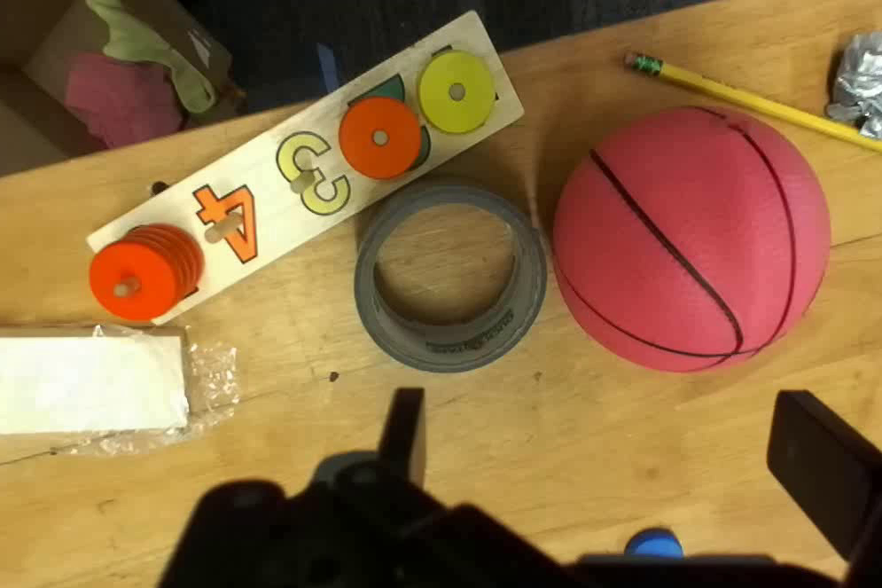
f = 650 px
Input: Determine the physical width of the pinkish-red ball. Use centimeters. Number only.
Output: 11.2
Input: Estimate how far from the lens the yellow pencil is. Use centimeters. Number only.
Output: 33.7
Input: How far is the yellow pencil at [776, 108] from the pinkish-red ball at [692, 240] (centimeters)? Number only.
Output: 14.3
